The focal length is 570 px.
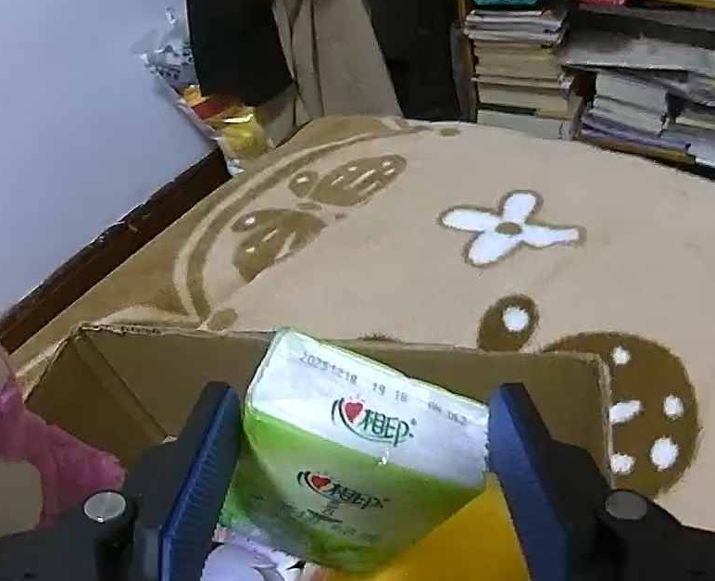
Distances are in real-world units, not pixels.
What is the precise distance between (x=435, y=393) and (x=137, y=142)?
1.263 m

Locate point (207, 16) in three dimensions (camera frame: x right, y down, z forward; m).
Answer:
(-0.294, -0.528, 0.993)

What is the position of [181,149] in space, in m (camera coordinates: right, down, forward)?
(-0.432, -0.339, 1.319)

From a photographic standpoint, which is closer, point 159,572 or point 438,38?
point 159,572

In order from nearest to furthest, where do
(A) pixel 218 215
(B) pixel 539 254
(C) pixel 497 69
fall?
1. (B) pixel 539 254
2. (A) pixel 218 215
3. (C) pixel 497 69

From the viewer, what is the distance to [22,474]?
169mm

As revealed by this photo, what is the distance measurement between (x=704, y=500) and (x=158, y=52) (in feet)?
3.899

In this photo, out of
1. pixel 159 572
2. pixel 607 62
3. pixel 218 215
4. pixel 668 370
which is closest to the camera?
pixel 159 572

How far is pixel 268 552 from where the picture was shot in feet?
0.772

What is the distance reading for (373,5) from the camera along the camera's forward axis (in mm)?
1065

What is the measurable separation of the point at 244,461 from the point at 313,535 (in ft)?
0.098

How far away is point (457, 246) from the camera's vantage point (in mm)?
419

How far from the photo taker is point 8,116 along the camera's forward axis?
96.0 cm

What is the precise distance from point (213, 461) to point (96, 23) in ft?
3.975

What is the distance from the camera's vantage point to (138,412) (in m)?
0.311

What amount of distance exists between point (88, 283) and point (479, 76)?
98.0cm

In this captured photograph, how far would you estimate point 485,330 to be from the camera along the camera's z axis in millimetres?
349

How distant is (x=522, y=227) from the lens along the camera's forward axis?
1.386 ft

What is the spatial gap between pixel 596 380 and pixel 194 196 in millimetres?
1323

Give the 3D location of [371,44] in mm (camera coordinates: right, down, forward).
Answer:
(29, -497, 1081)

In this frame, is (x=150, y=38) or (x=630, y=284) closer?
(x=630, y=284)

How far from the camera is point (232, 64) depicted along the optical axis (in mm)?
1065
